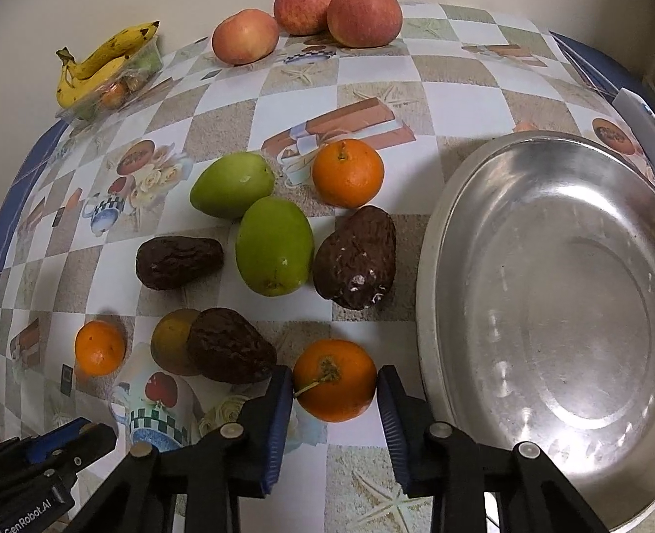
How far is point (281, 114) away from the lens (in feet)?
0.692

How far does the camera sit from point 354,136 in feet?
0.624

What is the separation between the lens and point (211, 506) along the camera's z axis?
0.148ft

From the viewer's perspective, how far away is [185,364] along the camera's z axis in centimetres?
14.2

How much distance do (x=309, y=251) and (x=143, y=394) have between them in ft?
0.440

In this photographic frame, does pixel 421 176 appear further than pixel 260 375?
Yes

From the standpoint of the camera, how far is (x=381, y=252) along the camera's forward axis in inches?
5.17

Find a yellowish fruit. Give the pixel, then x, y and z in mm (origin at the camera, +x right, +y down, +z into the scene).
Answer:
[170, 340], at (-82, 37, 138)

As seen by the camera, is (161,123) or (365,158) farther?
(161,123)

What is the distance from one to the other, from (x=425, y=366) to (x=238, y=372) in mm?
82

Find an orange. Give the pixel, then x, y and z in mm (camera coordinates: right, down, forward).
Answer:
[334,381], at (3, 43, 108)

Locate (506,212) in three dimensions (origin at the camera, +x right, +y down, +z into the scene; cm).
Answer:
(10.2, -3.3, 15.0)

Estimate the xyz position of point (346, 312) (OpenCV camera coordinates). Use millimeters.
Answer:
(10, 23, 150)

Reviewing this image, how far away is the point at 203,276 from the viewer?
0.565 feet

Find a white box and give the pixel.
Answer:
(651,136)

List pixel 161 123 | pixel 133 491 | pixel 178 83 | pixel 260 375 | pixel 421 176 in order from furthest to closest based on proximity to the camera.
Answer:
pixel 178 83 → pixel 161 123 → pixel 421 176 → pixel 260 375 → pixel 133 491

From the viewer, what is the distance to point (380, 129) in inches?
7.40

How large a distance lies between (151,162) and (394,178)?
0.692ft

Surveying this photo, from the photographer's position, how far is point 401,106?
0.192 metres

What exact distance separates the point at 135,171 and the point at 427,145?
0.815ft

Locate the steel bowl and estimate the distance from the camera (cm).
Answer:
(437, 274), 11.6 cm
